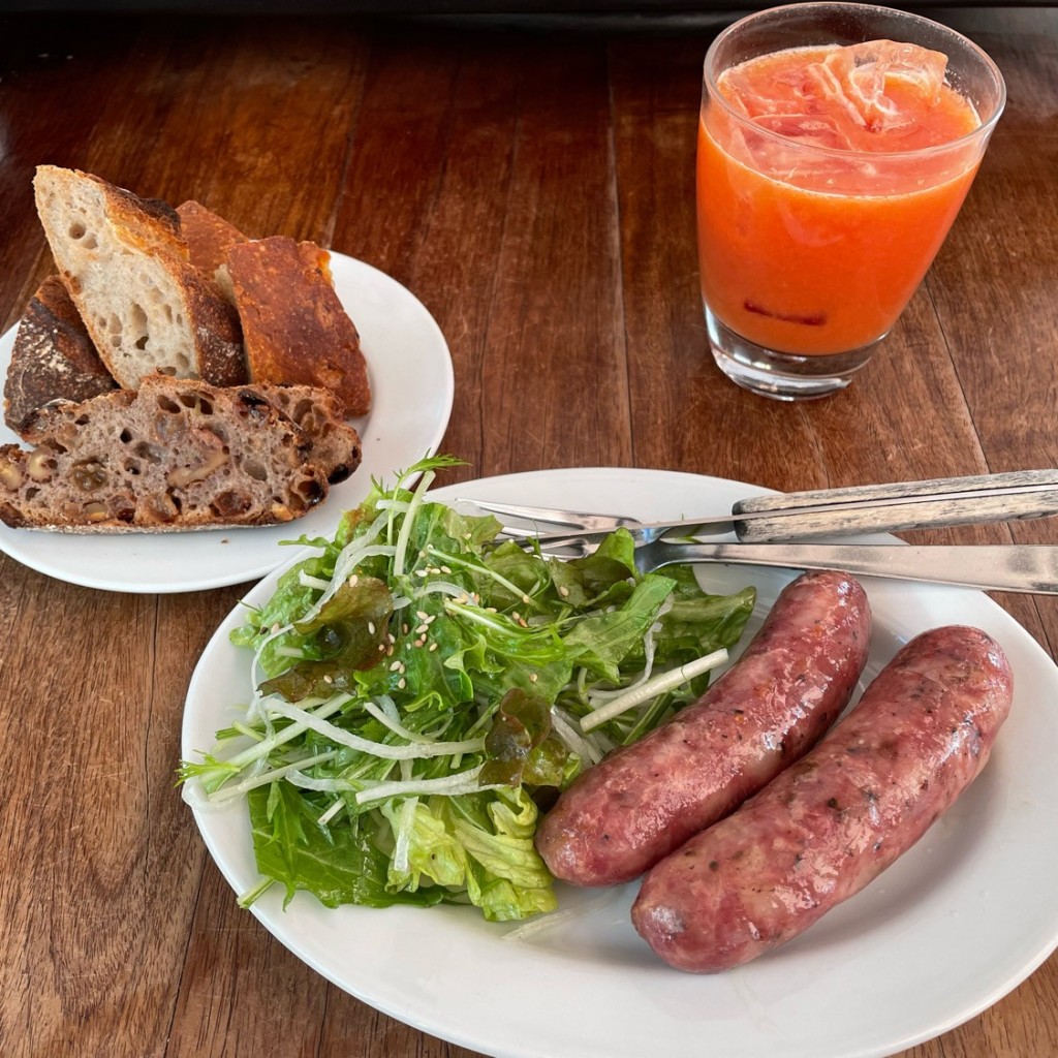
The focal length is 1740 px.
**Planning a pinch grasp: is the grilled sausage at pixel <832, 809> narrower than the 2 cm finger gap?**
no

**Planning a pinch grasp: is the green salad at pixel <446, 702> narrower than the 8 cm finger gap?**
no

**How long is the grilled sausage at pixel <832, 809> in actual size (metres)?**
Estimated 0.12 m.

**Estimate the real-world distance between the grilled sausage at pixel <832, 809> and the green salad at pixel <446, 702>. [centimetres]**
Around 11 cm, point to point.

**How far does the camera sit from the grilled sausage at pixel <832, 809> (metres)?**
That's 0.44 m.

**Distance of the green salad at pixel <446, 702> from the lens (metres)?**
0.48 m, roughly.

